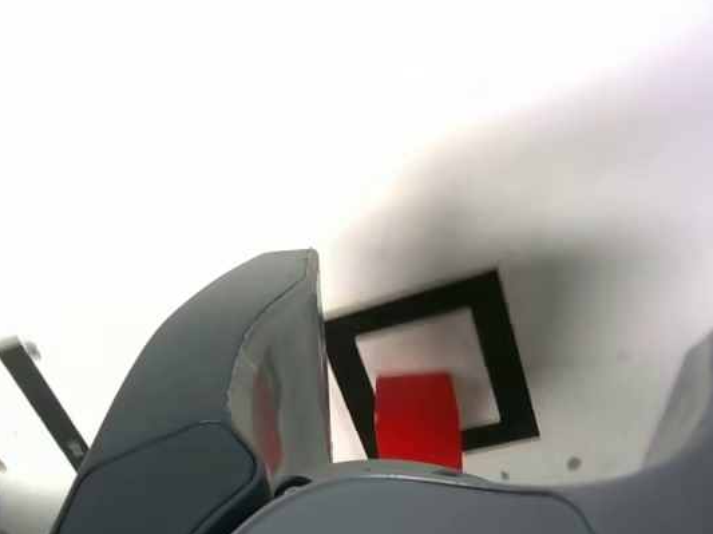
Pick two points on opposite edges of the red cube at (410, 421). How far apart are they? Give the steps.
True span ≈ 4.0 cm
Edge pixels: (374, 423), (458, 419)
Span in the image = √((458 − 374)² + (423 − 419)²) = 84 px
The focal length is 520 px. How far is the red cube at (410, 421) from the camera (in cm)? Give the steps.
Distance = focal length × true span / span in the image = 520 × 4.0 / 84 = 24.8 cm
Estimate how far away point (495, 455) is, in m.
0.299
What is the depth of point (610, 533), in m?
0.053
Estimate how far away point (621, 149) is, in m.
0.226
